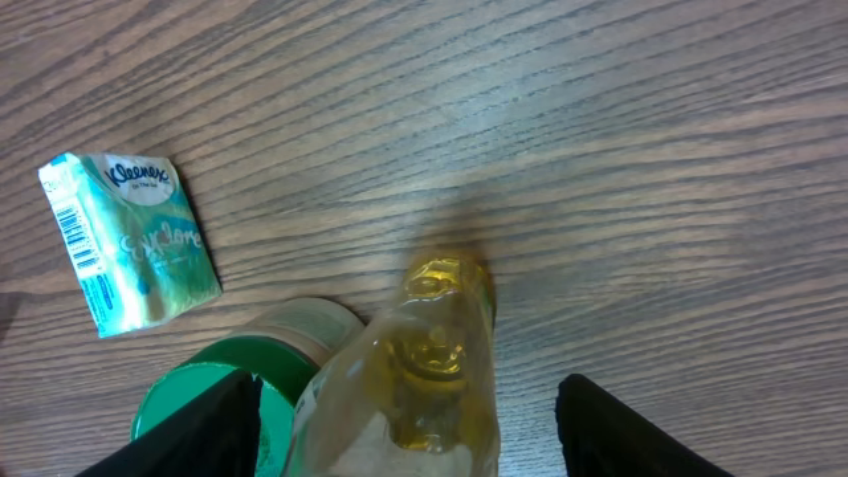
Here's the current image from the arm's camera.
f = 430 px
Is the green-lidded jar near [284, 345] left or right of the robot hand?
Options: right | left
Answer: left
How far must the jaws travel forward to reach the level of the green-lidded jar near [284, 345]?
Options: 24mm | 49mm | 11mm
Answer: 49mm
